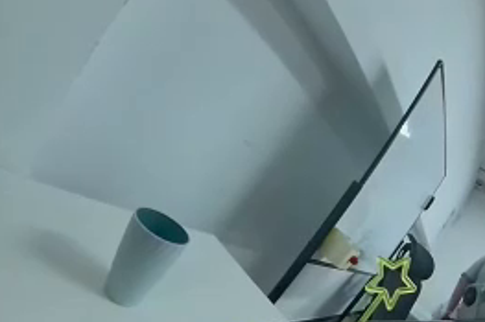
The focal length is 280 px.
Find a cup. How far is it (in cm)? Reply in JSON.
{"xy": [148, 256], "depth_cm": 31.5}
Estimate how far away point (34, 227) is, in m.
0.336
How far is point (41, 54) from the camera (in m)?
0.346
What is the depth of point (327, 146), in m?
1.229
